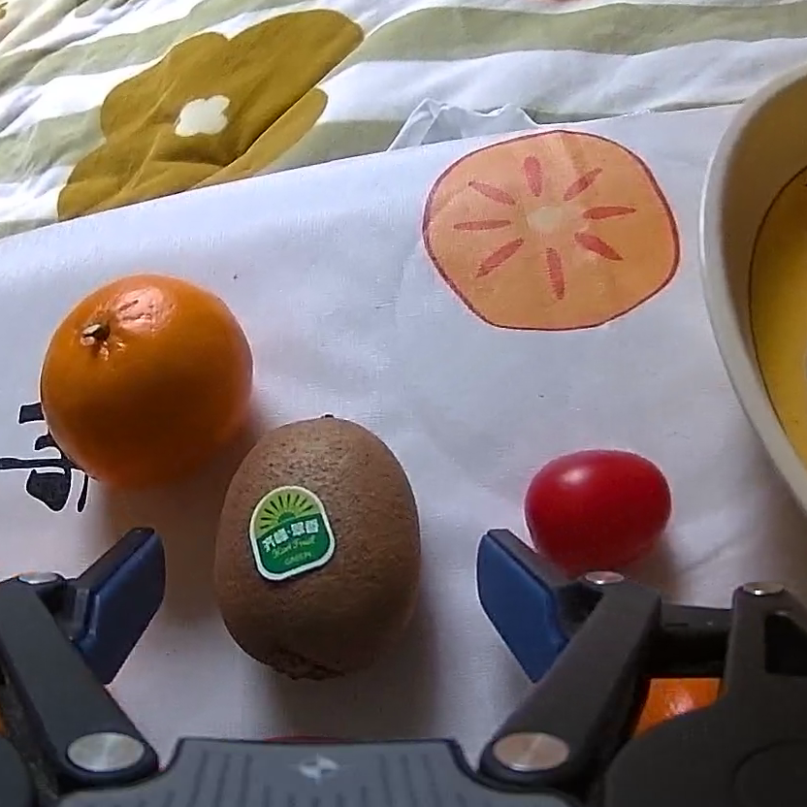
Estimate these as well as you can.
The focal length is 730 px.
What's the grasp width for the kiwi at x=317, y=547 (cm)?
4.7cm.
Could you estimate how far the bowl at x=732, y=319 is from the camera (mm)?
151mm.
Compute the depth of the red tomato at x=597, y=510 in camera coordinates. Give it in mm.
154mm.
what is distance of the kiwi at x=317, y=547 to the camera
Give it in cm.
15.3cm.
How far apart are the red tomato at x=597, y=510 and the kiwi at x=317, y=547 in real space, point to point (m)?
0.064m.
